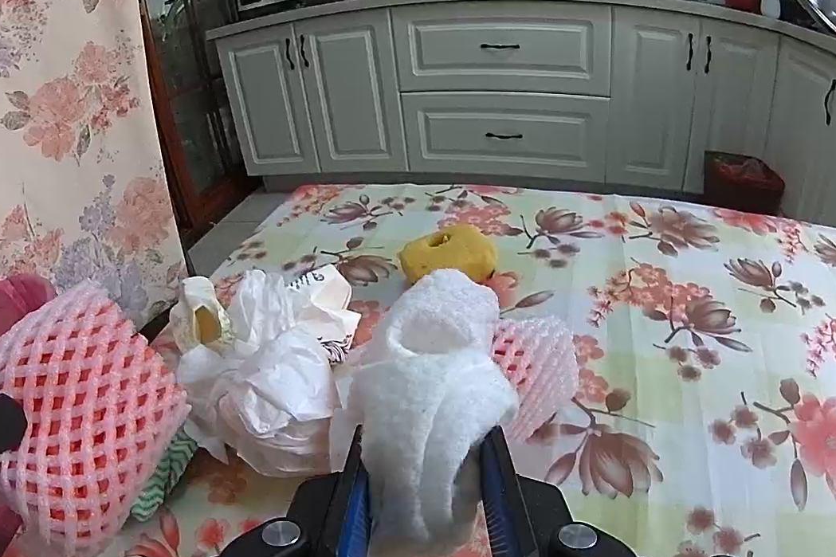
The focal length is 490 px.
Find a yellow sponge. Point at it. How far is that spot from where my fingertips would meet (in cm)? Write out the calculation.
Where the fingertips would meet: pixel (430, 458), depth ≈ 12.9 cm
Yellow sponge: pixel (461, 247), depth ≈ 37.7 cm
Ahead = object depth − fingertip depth = 37.7 − 12.9 = 24.8 cm
Right of the fingertips ≈ 2.6 cm
Down from the fingertips ≈ -9.5 cm
Total distance = √(ahead² + right² + down²) = √(24.8² + 2.6² + (-9.5)²) = 26.7 cm
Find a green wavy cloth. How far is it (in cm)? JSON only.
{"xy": [159, 488], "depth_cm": 24.7}
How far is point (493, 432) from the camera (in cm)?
10.8
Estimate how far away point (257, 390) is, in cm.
21.7
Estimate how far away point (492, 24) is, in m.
1.39
